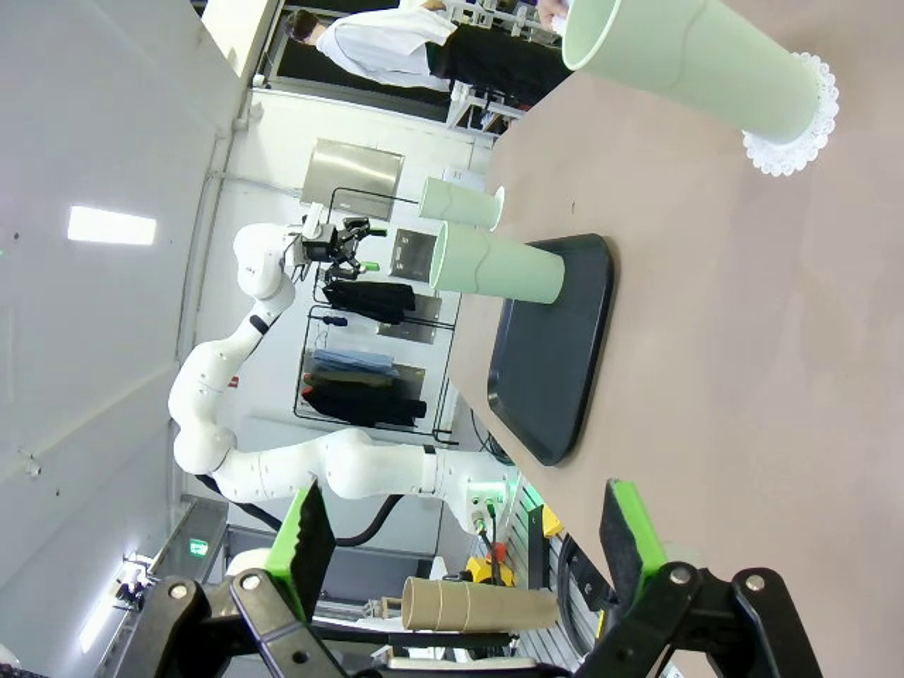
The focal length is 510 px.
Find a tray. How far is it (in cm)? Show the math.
Pixel: (550, 353)
Edges: (526, 446), (573, 236)
Span in pixels = sqrt((573 - 526)^2 + (446 - 236)^2) = 215 px
Real span: about 26.6 cm
Depth = focal length * real span / span in pixels = 510 * 26.6 / 215 = 63.1 cm
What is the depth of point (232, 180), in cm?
403.9
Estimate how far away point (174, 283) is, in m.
3.570
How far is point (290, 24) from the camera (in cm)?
219.1
